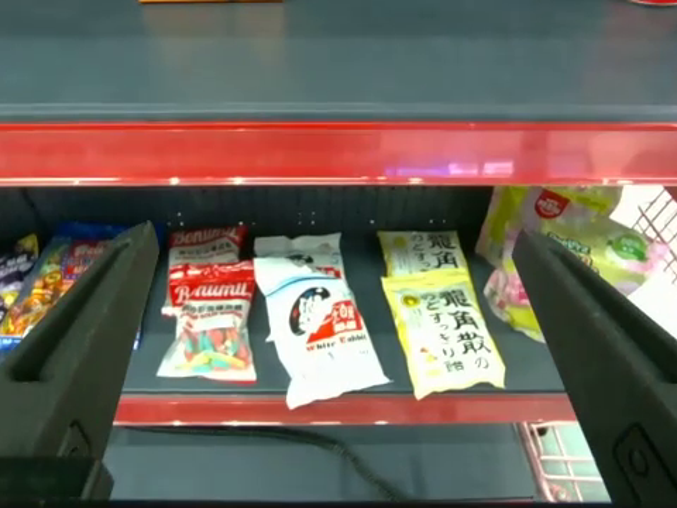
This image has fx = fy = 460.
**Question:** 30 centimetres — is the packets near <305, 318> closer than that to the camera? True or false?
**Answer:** false

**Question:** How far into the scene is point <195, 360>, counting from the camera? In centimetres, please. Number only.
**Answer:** 57.7

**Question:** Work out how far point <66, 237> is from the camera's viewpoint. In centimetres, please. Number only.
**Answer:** 67.6

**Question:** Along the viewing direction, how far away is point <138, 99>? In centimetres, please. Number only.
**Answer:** 28.2

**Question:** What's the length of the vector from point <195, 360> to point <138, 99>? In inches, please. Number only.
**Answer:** 15.0

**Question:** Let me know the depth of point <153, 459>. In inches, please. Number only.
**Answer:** 33.4

